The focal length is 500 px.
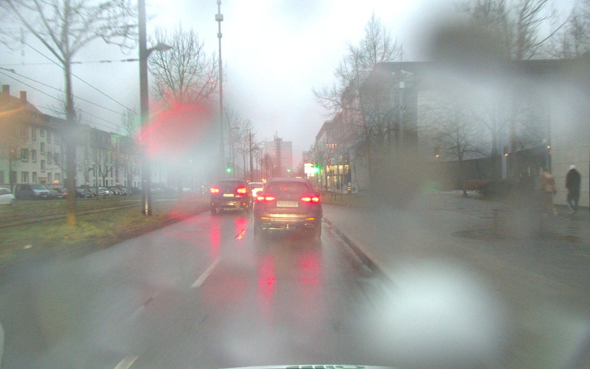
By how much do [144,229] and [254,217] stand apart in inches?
167

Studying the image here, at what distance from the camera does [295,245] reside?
41.5 feet

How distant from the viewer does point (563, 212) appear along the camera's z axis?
1892 centimetres

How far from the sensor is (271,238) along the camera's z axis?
1266 centimetres

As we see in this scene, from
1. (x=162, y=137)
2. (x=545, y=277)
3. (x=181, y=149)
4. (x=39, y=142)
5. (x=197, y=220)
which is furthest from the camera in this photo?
(x=39, y=142)

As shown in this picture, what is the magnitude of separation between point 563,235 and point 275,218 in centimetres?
703

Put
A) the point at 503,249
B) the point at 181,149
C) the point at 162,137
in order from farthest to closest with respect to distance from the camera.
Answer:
the point at 162,137, the point at 181,149, the point at 503,249

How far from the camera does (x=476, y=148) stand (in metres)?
36.1

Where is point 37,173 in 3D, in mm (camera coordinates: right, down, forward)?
(-39229, -1112, 74357)

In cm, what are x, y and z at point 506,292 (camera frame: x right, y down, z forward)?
(275, 141, 659)

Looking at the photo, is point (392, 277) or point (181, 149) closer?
point (392, 277)

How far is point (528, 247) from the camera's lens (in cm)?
1023

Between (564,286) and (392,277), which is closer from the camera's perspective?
(564,286)

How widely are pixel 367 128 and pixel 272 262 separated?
20182 millimetres

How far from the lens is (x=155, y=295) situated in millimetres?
6797

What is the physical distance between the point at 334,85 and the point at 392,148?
521 cm

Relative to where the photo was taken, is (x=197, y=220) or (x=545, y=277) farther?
(x=197, y=220)

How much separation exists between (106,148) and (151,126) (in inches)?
2539

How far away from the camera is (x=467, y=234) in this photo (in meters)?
12.9

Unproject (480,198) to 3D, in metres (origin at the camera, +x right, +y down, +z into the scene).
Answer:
(11.61, 1.03, 31.87)

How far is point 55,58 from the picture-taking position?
520 inches

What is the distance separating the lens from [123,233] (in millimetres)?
13099

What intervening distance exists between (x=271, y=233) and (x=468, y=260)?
5.17 m
